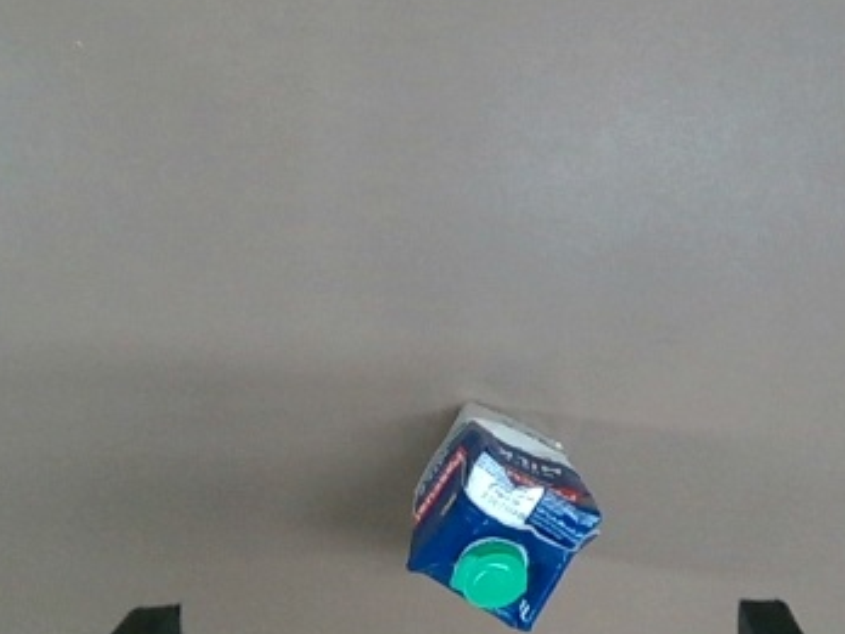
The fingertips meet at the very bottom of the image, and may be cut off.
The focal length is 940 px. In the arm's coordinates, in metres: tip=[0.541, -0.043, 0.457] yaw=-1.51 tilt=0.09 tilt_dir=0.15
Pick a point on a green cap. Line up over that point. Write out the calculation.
Green cap: at (494, 564)
Spot straight below the gripper: (506, 349)
Offset right in the picture ≈ -0.003 m
Offset up in the picture ≈ -0.076 m
Picture right, in the arm's axes = (cos(yaw), sin(yaw)) = (cos(-1.51), sin(-1.51)) = (0.061, -0.998)
Picture up, in the arm's axes = (-sin(yaw), cos(yaw)) = (0.998, 0.061)
Move = offset right × picture right + offset up × picture up = -0.003 × (0.061, -0.998) + (-0.076) × (0.998, 0.061) = (-0.076, -0.002) m
Goal = tip + move = (0.541, -0.043) + (-0.076, -0.002) = (0.465, -0.045) m
Length of the move = √((-0.076)² + (-0.002)²) = 0.076 m
Lined up before the move (within 0.02 m)? 0.076 ≥ 0.02, so no
